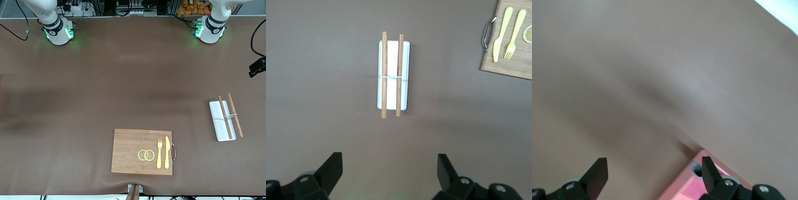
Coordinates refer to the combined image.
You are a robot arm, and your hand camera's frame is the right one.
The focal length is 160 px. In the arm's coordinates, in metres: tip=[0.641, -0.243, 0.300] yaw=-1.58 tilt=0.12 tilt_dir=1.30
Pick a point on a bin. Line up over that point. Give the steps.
Bin: pixel (696, 182)
Spot straight below the gripper: (673, 112)
Gap right in the picture ≈ 0.065 m
Gap up in the picture ≈ -0.197 m
Picture right, in the arm's axes = (cos(yaw), sin(yaw)) = (cos(-1.58), sin(-1.58)) = (-0.009, -1.000)
Picture up, in the arm's axes = (-sin(yaw), cos(yaw)) = (1.000, -0.009)
Move = gap right · picture right + gap up · picture up = 0.065 · (-0.009, -1.000) + (-0.197) · (1.000, -0.009) = (-0.198, -0.063) m
Target = tip + move = (0.641, -0.243) + (-0.198, -0.063) = (0.443, -0.306) m
Distance to move = √((-0.198)² + (-0.063)²) = 0.208 m
Lined up to begin with (within 0.02 m)? 0.208 ≥ 0.02, so no
